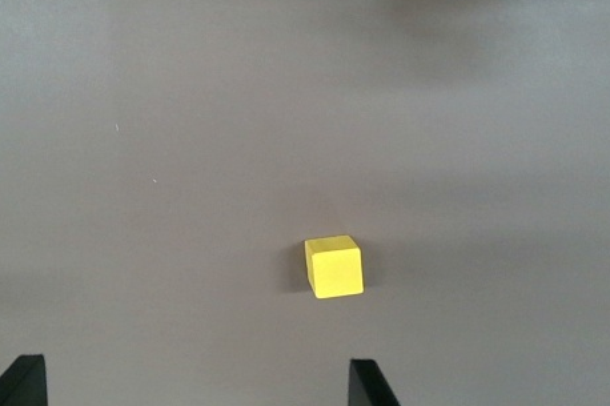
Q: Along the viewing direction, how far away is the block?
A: 20.5 inches, roughly.
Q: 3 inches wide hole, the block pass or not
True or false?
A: True
